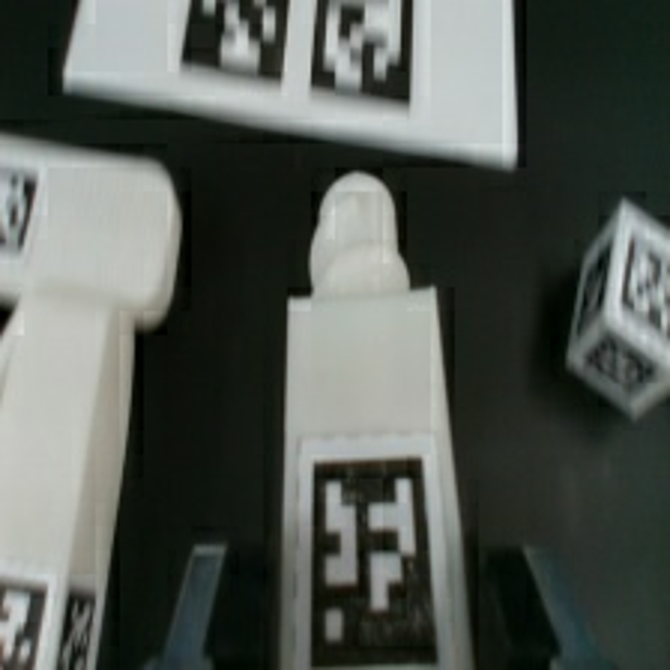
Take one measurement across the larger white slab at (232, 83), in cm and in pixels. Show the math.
Real size ~ 20.6 cm
Opposite edges: (67, 83), (512, 83)
Size in pixels = 512 - 67 = 445 px
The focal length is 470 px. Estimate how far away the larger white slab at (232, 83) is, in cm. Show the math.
Depth = focal length * real size / size in pixels = 470 * 20.6 / 445 = 21.8 cm
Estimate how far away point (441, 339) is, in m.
0.197
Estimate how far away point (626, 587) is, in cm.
18.1
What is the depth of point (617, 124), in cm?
22.4
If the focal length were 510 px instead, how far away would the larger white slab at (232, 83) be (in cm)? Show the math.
Depth = focal length * real size / size in pixels = 510 * 20.6 / 445 = 23.6 cm
